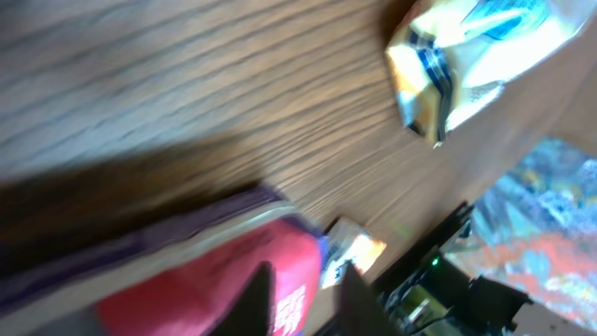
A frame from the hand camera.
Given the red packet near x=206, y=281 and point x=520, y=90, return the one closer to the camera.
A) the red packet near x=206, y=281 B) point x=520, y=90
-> A
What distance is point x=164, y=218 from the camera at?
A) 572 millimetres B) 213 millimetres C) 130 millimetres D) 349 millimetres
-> C
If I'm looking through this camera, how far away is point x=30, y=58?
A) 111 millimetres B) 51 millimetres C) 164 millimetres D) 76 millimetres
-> D
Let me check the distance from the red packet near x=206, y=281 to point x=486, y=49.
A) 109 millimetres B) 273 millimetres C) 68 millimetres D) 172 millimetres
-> D
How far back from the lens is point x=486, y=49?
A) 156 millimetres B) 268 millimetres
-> A
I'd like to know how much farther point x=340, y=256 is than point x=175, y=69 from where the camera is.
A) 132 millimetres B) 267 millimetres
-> A
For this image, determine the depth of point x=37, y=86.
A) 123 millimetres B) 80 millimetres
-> B
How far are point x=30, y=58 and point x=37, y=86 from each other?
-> 7 millimetres
